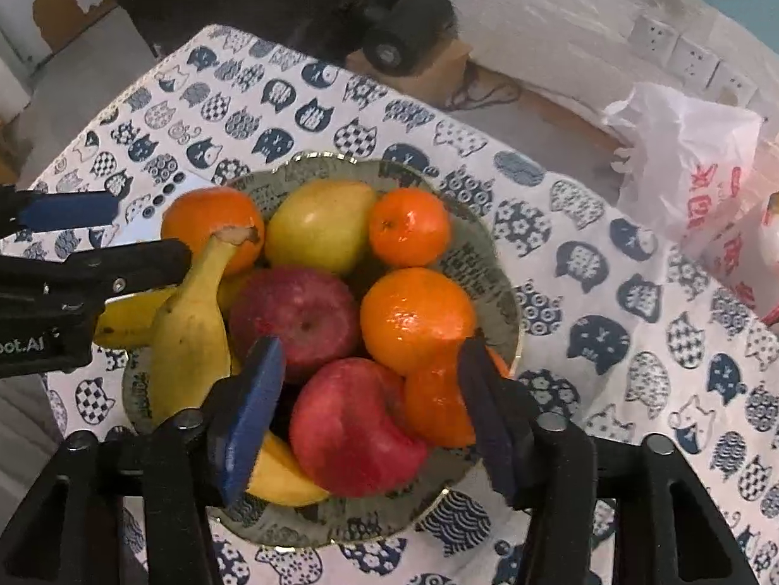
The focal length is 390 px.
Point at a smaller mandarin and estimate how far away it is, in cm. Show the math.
Position in the image: (408, 225)
Opposite edges: (368, 227), (450, 227)
Apparent span = 450 - 368 = 82 px
Physical span ≈ 4.7 cm
Distance from the camera = focal length * physical span / apparent span = 390 * 4.7 / 82 = 22.4 cm
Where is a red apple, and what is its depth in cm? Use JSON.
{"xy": [351, 442], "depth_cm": 15.7}
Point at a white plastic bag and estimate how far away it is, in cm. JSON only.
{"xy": [688, 163], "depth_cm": 44.5}
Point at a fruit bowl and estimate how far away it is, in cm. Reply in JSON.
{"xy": [471, 263], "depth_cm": 22.2}
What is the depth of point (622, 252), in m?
0.230
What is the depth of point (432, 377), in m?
0.159
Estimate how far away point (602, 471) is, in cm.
6.2
